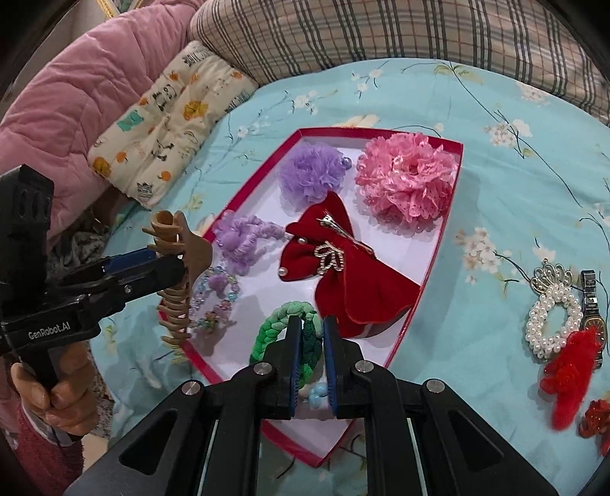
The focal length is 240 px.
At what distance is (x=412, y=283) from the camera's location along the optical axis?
148 millimetres

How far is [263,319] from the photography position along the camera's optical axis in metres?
0.19

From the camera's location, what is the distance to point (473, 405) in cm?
10.0

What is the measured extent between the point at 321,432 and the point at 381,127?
32.6 cm

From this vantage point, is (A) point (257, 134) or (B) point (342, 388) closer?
(B) point (342, 388)

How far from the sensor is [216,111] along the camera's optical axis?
0.45 m

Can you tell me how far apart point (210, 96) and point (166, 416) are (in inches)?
24.56

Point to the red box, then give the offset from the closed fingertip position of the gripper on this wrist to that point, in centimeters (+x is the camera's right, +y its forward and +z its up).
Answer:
(406, 247), offset (7.5, 4.5, 4.8)

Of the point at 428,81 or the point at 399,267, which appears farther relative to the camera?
the point at 428,81

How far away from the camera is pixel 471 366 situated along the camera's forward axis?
11.6cm

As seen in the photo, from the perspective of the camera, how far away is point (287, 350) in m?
0.09

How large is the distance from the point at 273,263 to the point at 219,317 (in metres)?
0.07

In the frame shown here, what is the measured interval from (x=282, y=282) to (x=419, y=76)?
0.35 m

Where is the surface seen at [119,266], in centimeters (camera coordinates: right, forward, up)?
(-16.0, 14.9, -0.4)

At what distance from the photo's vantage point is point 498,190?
0.556 ft

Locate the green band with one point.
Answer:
[282,324]

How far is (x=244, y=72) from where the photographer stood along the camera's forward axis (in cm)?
45.1

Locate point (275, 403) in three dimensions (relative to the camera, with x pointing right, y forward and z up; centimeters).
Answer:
(-1.1, 6.6, -4.6)

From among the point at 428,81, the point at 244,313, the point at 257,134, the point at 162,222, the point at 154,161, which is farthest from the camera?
the point at 154,161
